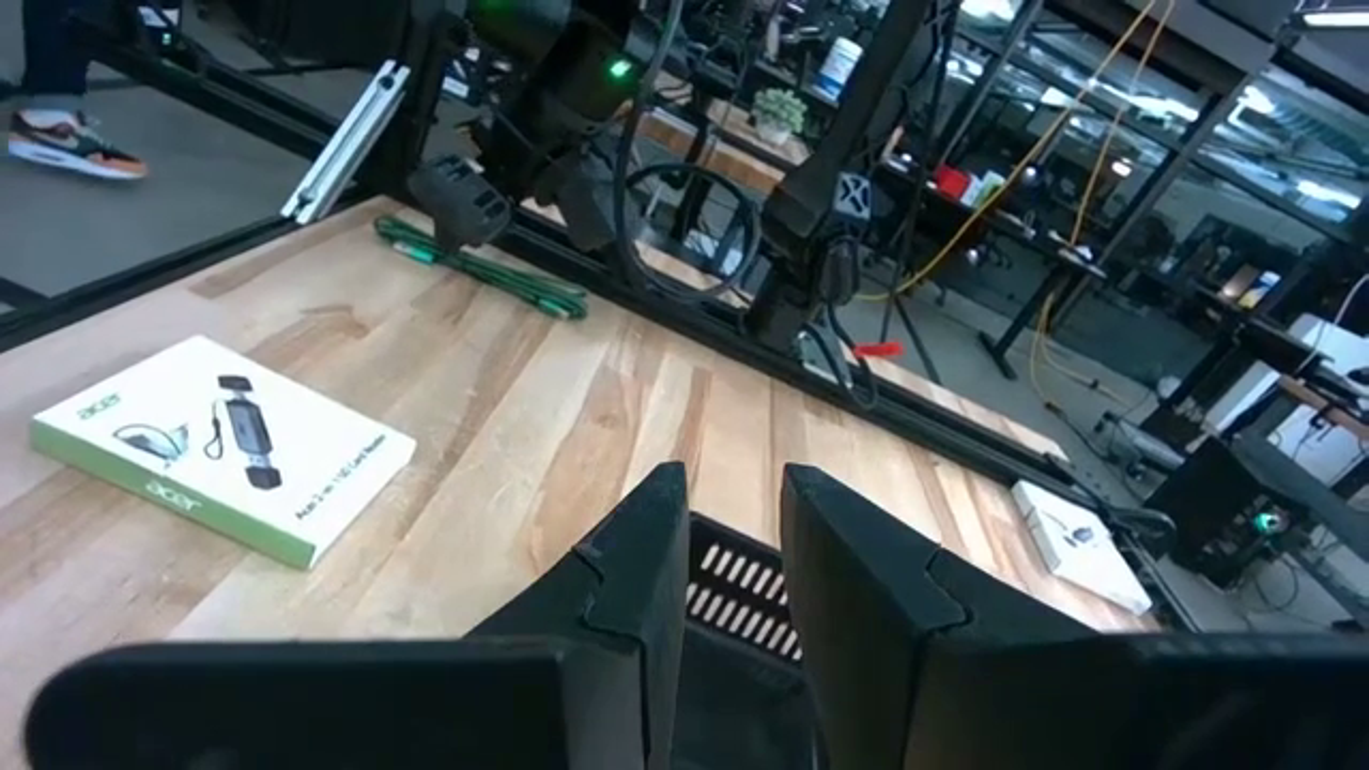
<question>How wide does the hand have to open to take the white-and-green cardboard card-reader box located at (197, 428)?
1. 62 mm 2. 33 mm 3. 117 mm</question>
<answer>3</answer>
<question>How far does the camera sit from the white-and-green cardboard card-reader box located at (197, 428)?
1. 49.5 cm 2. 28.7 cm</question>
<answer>2</answer>
